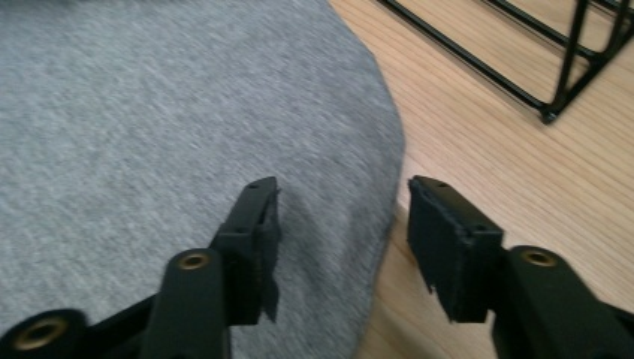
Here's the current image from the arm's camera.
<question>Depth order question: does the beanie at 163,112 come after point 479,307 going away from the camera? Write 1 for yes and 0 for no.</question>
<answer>1</answer>
